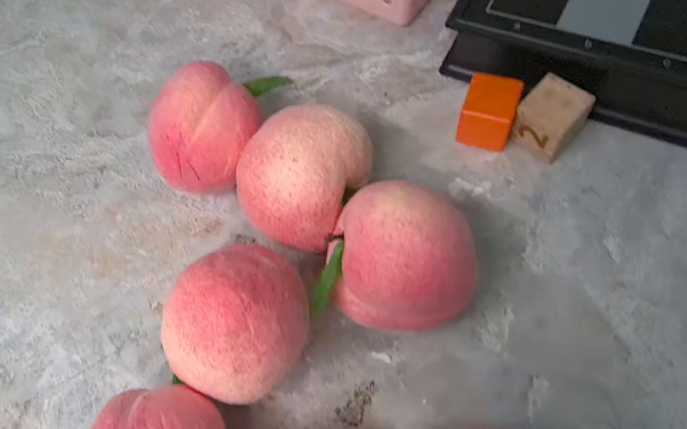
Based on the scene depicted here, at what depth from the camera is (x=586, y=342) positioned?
326mm

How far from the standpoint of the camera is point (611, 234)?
354 millimetres

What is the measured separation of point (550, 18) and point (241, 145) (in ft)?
0.637

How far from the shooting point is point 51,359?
1.073ft

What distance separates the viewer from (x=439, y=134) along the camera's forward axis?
15.45 inches

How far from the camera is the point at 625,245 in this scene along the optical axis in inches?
13.81

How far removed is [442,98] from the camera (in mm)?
405

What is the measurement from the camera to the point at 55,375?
323 millimetres

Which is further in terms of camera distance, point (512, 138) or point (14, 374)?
point (512, 138)

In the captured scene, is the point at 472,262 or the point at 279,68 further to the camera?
the point at 279,68

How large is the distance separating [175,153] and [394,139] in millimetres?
146

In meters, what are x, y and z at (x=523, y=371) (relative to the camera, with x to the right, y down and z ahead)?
(0.092, 0.080, 0.320)

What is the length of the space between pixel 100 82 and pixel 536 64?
1.021 ft

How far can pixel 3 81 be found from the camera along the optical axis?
443 millimetres

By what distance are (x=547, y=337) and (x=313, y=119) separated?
0.167m

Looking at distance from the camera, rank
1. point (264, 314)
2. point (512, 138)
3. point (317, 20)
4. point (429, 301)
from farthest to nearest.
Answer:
point (317, 20) > point (512, 138) > point (429, 301) > point (264, 314)

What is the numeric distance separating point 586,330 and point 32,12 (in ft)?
1.606

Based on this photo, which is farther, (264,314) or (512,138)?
(512,138)

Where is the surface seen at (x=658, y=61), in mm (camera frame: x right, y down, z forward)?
(164, -74, 358)

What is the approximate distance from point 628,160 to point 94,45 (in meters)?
0.393

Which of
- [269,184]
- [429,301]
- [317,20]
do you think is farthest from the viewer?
[317,20]

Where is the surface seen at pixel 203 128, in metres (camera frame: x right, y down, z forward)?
(-0.084, -0.047, 0.328)

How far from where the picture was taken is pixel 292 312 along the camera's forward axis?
0.907 feet
